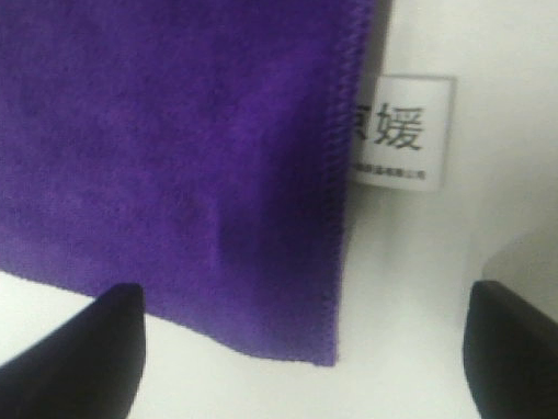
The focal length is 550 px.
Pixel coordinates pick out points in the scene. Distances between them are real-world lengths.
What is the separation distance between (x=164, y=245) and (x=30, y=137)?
0.05 metres

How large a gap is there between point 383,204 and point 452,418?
58 mm

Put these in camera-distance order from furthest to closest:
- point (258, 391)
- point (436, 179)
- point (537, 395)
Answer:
point (258, 391) > point (436, 179) > point (537, 395)

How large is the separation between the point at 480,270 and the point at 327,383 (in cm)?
5.3

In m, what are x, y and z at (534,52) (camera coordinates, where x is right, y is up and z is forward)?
(0.048, 0.029, 0.100)

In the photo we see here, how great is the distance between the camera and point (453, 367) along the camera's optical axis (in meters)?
0.13

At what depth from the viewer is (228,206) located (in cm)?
13.1

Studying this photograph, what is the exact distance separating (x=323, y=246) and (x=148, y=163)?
0.05 m

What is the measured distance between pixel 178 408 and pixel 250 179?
0.08 meters

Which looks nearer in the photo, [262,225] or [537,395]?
[537,395]

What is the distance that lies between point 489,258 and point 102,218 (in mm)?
98

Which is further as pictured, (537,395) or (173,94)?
(173,94)

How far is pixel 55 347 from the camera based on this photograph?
9.2 centimetres

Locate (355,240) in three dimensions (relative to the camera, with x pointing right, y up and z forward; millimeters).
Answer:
(18, -7, 128)

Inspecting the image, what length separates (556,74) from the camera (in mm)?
100

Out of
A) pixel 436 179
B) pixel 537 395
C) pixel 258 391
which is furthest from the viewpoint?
pixel 258 391

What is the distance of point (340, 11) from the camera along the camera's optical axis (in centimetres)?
10.4

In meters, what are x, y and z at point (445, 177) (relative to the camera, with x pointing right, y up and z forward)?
(0.035, 0.007, 0.115)

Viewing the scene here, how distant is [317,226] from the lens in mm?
124

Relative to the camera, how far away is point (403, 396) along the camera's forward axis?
0.458 ft

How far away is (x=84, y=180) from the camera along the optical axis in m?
0.15

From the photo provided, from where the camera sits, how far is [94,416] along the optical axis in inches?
3.81

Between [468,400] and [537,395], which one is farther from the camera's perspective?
[468,400]
